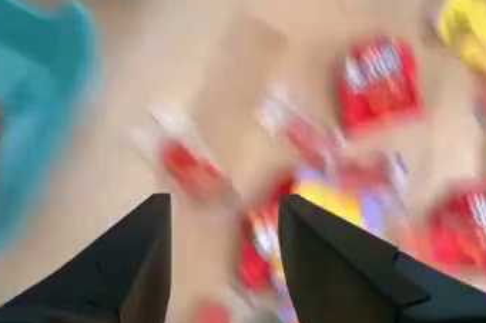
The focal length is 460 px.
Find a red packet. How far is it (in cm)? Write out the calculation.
Pixel: (378, 76)
Endpoints: (372, 37), (382, 123)
Size in the image = sqrt((382 - 372)^2 + (123 - 37)^2) = 87 px
Real size ≈ 6.9 cm
Depth = focal length * real size / size in the image = 460 * 6.9 / 87 = 36.5 cm
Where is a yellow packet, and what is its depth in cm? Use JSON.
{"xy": [476, 17], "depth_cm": 39.4}
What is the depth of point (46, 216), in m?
0.273
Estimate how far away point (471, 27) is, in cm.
39.1
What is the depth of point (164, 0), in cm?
32.3
